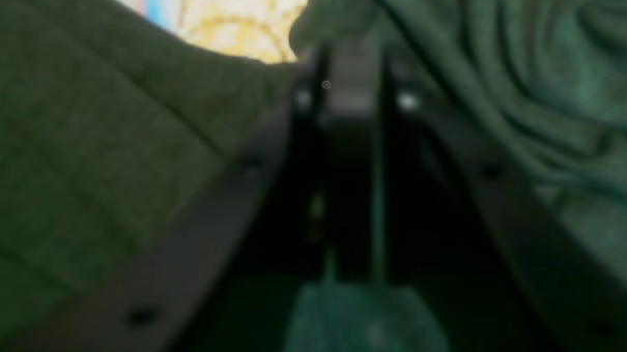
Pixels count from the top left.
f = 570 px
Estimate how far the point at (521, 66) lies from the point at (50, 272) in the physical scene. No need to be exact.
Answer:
0.14 m
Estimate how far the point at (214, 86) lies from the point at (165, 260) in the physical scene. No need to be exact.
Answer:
0.10 m
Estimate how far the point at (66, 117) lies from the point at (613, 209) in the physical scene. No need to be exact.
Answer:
0.15 m
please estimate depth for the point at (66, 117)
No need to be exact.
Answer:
0.17 m
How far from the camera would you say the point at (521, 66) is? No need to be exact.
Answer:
0.15 m
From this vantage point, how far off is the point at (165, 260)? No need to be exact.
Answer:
0.07 m
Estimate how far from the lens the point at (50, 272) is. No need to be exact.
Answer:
0.16 m
